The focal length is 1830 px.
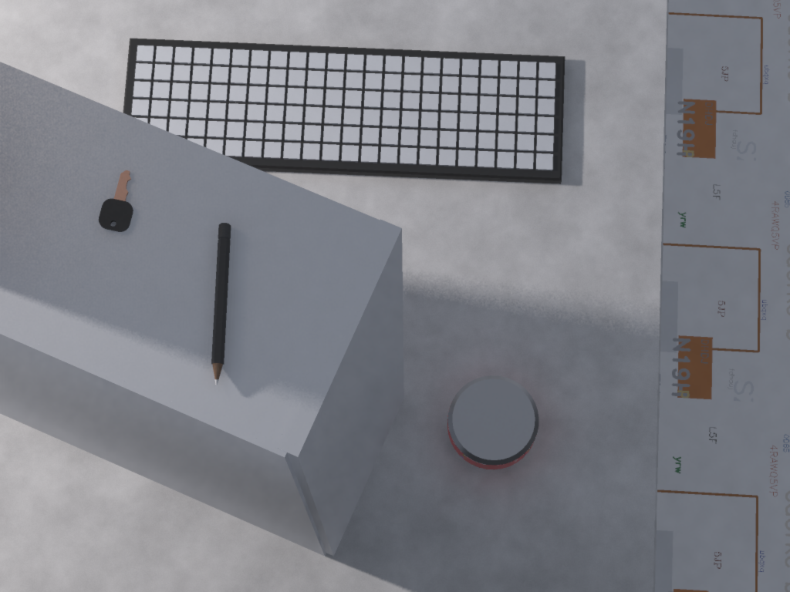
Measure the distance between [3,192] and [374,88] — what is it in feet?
2.17

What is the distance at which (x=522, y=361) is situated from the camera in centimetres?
175.6

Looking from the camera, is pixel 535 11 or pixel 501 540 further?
pixel 535 11

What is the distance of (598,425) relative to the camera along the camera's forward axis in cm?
174.0

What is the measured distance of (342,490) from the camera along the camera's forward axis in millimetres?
1530

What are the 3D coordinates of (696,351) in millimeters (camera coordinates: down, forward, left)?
(72, 2388, -393)

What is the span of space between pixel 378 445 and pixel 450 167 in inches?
11.44

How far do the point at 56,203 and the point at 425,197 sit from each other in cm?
64.7

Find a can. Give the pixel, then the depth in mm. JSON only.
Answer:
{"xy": [492, 422], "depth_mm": 1706}

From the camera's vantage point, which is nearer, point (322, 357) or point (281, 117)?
point (322, 357)

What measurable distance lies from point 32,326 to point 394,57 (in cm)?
72.3

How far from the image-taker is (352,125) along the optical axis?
180.1 centimetres

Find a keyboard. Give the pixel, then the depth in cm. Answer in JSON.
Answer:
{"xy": [356, 108], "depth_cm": 180.6}

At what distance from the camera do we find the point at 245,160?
5.883 feet

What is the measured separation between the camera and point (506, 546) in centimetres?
171.2

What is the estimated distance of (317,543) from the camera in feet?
5.30

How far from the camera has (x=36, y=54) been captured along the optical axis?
1.84m

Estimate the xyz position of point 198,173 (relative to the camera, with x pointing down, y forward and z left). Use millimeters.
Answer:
(-80, 1206, 129)
